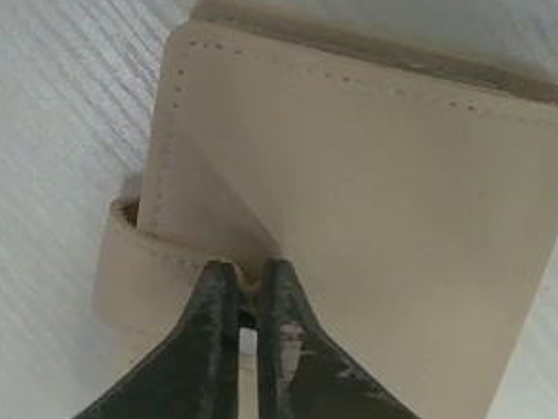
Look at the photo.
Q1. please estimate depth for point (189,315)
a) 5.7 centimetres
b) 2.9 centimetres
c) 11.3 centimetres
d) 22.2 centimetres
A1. c) 11.3 centimetres

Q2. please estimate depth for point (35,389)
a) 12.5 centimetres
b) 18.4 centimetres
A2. b) 18.4 centimetres

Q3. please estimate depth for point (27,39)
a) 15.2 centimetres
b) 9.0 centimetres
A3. a) 15.2 centimetres

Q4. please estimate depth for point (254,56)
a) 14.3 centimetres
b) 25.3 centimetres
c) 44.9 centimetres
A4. a) 14.3 centimetres

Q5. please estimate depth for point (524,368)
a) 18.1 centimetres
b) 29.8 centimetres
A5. a) 18.1 centimetres

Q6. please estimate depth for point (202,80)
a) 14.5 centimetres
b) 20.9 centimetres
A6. a) 14.5 centimetres

